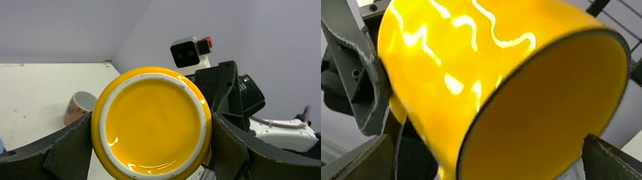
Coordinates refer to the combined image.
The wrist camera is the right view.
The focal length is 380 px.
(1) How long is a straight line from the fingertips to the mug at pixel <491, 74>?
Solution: approx. 3.2 centimeters
